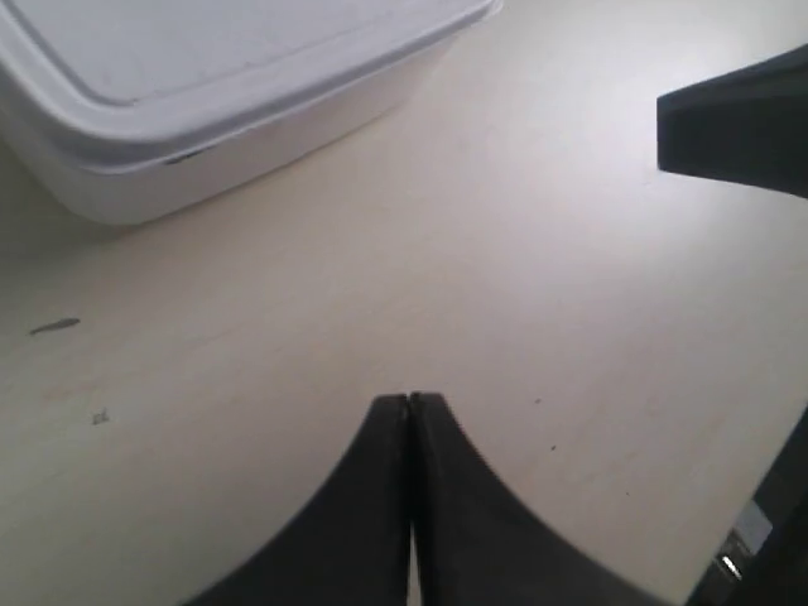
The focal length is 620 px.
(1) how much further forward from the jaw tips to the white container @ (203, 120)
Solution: 6.3 cm
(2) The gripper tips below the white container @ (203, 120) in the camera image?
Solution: yes
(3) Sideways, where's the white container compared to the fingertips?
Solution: left by 5.2 cm
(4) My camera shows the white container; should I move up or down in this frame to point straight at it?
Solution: up
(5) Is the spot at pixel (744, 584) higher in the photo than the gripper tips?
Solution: no
